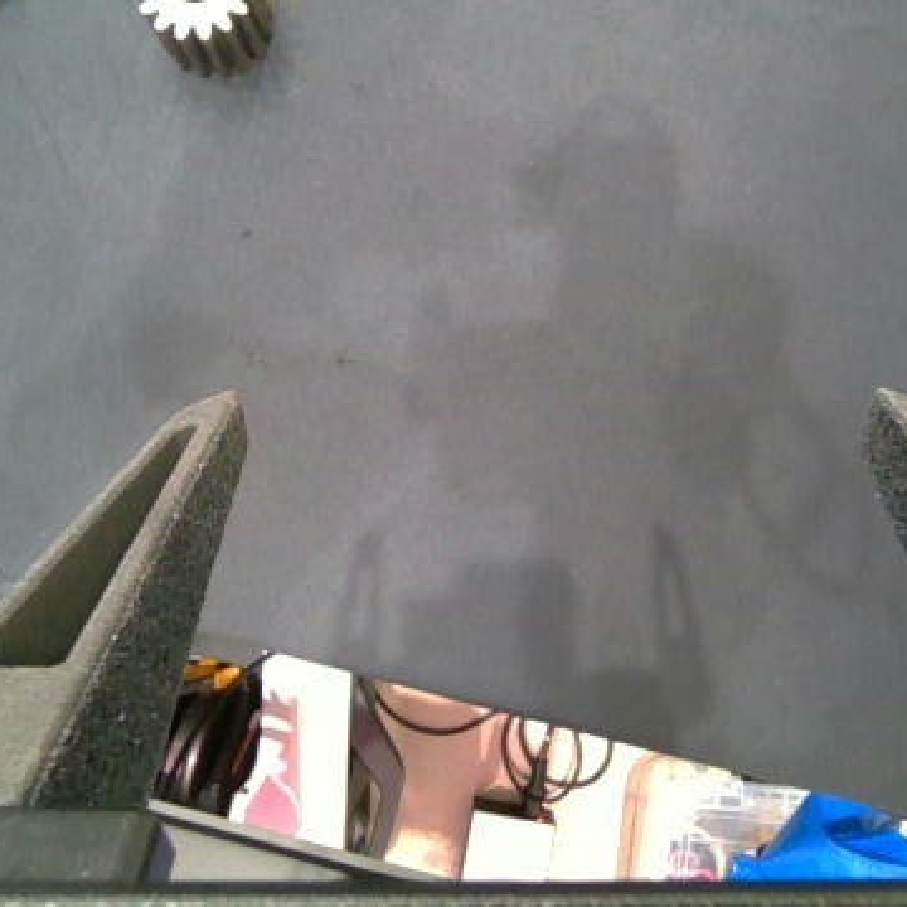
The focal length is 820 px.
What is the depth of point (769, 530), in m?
0.28
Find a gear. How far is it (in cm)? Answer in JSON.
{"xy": [212, 46], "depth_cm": 28.6}
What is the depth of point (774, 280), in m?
0.29
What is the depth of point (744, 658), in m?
0.28
